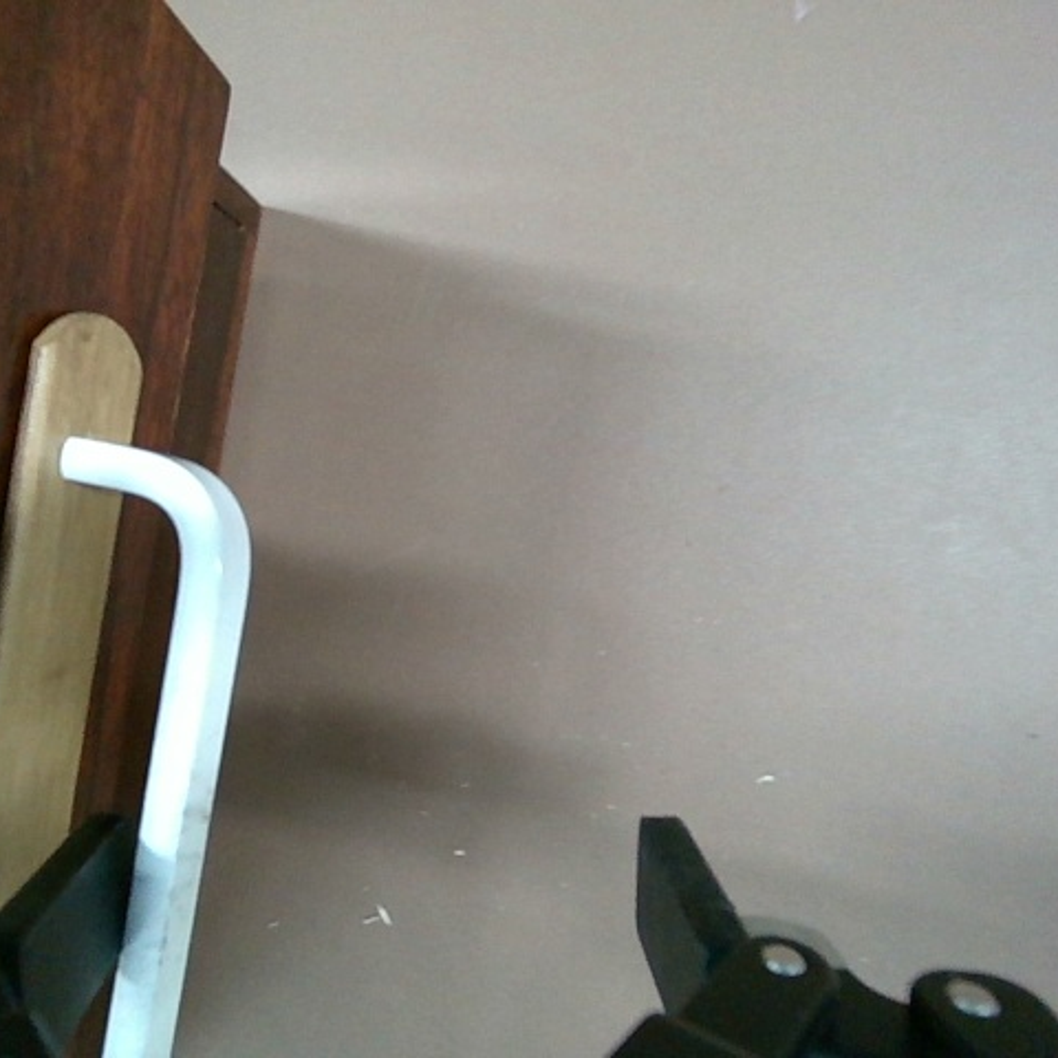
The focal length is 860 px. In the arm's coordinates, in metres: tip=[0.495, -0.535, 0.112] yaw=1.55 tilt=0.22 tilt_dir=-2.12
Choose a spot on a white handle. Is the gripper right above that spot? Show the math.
White handle: pixel (210, 600)
Going straight down, the gripper lands at: (480, 735)
Error right in the picture: about -0.020 m
Error up in the picture: about 0.053 m
Picture right, in the arm's axes = (cos(yaw), sin(yaw)) = (cos(1.55), sin(1.55)) = (0.021, 1.000)
Picture up, in the arm's axes = (-sin(yaw), cos(yaw)) = (-1.000, 0.021)
Move = error right * picture right + error up * picture up = -0.020 * (0.021, 1.000) + 0.053 * (-1.000, 0.021) = (-0.053, -0.019) m
New position = tip + move = (0.495, -0.535) + (-0.053, -0.019) = (0.442, -0.554) m
Distance to move = sqrt((-0.053)^2 + (-0.019)^2) = 0.056 m
Lined up (within 0.02 m)? 0.056 >= 0.02, so no
